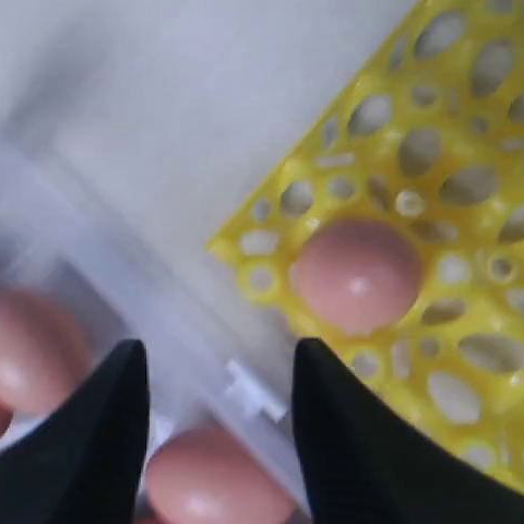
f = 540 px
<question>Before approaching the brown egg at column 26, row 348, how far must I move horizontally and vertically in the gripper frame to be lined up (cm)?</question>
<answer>Left 7.2 cm, down 3.9 cm.</answer>
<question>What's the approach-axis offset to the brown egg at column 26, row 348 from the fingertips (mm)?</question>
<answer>76 mm.</answer>
